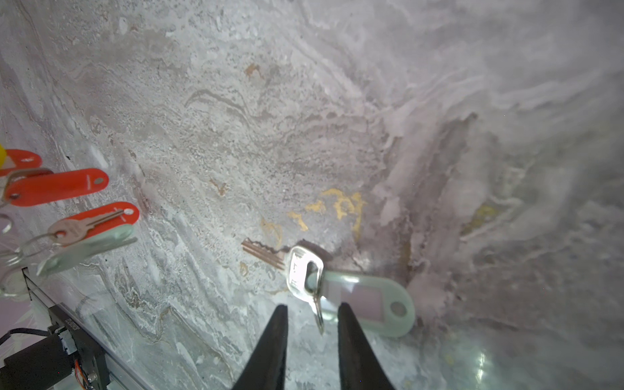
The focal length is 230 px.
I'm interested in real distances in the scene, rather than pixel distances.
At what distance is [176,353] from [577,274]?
0.260 metres

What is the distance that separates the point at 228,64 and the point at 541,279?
0.146 metres

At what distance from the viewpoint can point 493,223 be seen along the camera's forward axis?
0.072 meters

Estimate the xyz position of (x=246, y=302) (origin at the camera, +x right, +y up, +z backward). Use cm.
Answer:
(-4.0, -6.1, -13.9)

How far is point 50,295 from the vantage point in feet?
1.333

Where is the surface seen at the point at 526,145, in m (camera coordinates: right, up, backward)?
(0.061, 0.013, -0.064)

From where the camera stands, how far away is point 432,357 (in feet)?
0.295

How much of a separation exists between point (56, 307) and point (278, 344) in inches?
21.53

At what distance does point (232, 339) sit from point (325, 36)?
17.3cm

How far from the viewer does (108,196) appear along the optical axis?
210mm

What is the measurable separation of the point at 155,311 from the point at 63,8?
255mm

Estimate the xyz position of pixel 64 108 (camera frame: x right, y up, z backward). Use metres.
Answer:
(-0.248, 0.081, -0.222)

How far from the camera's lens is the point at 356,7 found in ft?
0.256

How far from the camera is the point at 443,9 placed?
67 mm

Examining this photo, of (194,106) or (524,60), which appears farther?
(194,106)

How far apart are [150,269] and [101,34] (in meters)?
0.175

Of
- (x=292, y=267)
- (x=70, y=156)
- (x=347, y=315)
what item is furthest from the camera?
(x=70, y=156)

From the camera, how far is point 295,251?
111mm

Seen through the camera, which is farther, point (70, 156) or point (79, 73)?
point (70, 156)

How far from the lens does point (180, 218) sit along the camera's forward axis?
158 millimetres

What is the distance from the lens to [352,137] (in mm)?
88

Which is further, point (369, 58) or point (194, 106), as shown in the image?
point (194, 106)

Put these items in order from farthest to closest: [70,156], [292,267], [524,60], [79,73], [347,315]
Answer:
[70,156] > [79,73] > [292,267] > [347,315] > [524,60]
